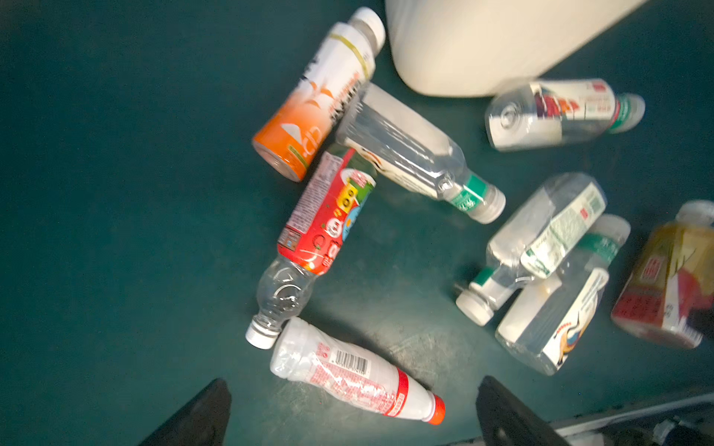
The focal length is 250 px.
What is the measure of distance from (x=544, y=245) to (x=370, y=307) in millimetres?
212

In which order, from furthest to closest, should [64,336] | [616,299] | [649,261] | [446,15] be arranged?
[616,299]
[649,261]
[64,336]
[446,15]

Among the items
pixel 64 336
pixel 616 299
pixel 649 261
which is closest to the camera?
pixel 64 336

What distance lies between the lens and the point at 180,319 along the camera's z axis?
28.0 cm

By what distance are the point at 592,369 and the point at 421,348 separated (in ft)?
0.85

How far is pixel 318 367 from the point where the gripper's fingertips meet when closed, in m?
0.17

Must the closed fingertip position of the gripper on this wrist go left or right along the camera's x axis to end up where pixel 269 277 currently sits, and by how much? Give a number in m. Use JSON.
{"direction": "left", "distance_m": 0.084}

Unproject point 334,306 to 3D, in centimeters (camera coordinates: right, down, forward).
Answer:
(-2.2, 7.4, 30.4)

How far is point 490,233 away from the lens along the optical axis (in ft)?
1.10

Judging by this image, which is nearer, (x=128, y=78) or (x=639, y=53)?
(x=128, y=78)

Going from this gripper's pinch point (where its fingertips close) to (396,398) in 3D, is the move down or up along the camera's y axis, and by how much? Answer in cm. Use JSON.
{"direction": "down", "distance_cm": 10.3}

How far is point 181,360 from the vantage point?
0.28 metres

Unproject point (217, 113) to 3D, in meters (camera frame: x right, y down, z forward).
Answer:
(-0.156, -0.138, 0.289)

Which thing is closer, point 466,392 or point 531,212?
point 531,212

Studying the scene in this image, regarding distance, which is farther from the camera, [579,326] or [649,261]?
[649,261]

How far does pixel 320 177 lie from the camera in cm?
25.1

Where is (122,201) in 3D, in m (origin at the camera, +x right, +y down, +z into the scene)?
(-0.252, -0.042, 0.274)

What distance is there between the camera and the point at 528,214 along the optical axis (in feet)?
1.00

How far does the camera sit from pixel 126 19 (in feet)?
0.91

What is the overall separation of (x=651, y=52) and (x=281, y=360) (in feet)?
2.13

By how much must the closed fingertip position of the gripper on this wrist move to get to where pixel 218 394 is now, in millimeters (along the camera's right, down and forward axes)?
(-45, -2, -8)

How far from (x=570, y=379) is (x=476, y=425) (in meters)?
0.15

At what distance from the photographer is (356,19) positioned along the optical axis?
26.3cm

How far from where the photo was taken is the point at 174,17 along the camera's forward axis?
0.931 feet

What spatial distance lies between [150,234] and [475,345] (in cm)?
41.2

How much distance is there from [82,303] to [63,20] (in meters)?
0.28

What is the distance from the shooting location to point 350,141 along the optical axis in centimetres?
25.2
